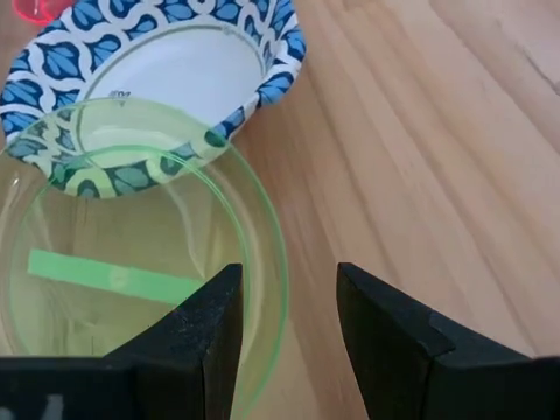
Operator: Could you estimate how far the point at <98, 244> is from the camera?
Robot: Around 205 mm.
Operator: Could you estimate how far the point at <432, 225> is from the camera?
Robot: Around 179 mm.
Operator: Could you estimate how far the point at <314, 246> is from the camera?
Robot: Around 184 mm.
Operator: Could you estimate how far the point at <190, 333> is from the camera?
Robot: Around 64 mm.
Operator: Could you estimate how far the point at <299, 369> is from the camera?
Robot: Around 158 mm.
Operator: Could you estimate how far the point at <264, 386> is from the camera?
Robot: Around 156 mm.
